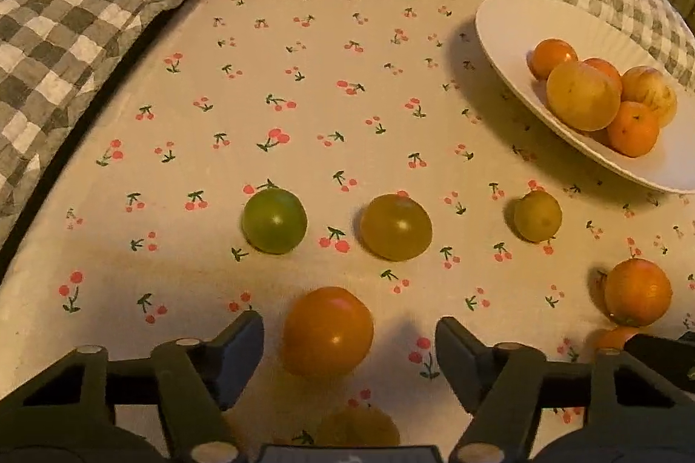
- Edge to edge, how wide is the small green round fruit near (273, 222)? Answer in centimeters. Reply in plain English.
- The real-world width of the small green round fruit near (273, 222) is close to 2.8cm.
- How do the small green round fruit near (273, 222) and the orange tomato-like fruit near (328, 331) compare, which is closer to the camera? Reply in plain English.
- Between the small green round fruit near (273, 222) and the orange tomato-like fruit near (328, 331), the one that comes first in depth is the orange tomato-like fruit.
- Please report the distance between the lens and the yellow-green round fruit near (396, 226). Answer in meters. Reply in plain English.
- The estimated depth of the yellow-green round fruit near (396, 226) from the camera is 0.192m.
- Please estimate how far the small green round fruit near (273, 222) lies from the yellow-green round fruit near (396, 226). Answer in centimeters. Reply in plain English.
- Going straight from the small green round fruit near (273, 222) to the yellow-green round fruit near (396, 226) covers 5.2cm.
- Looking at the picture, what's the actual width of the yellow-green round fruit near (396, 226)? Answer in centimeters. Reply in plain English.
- A grasp on the yellow-green round fruit near (396, 226) requires a jaw opening of about 3.2cm.
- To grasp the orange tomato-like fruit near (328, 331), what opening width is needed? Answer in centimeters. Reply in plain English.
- The orange tomato-like fruit near (328, 331) measures 3.2cm across.
